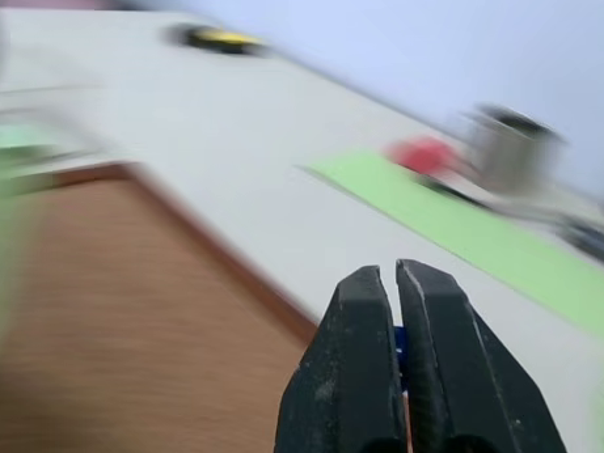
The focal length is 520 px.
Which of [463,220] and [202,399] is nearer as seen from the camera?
[202,399]

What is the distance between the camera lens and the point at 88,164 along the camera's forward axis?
385mm

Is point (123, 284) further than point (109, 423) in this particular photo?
Yes

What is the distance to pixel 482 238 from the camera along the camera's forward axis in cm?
42.9

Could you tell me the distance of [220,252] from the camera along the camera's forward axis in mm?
315

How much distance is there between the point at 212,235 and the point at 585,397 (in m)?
0.24

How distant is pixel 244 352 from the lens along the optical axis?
25.0cm

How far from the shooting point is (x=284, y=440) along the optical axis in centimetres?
6.2

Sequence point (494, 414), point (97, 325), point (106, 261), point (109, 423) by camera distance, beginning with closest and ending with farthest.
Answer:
1. point (494, 414)
2. point (109, 423)
3. point (97, 325)
4. point (106, 261)

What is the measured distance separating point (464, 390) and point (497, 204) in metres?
0.47

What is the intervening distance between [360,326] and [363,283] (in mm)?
12

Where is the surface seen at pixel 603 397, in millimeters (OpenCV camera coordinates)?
(176, 100, 288)

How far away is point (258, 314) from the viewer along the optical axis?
0.901 ft

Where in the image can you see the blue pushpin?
(398, 339)

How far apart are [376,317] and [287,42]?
79.4 cm

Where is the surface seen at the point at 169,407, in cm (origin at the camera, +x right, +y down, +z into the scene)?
(-5.4, 7.5, 21.6)

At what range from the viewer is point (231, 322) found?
0.27 m

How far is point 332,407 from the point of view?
63mm
